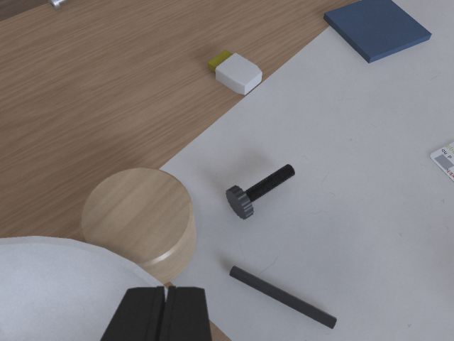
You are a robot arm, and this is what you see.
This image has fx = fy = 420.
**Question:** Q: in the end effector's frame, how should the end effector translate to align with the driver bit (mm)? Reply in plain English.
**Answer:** It needs 45 mm right and 67 mm down.

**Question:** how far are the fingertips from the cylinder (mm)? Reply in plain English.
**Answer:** 88 mm, roughly.

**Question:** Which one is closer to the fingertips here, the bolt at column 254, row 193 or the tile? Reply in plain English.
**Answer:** Closer one's the bolt.

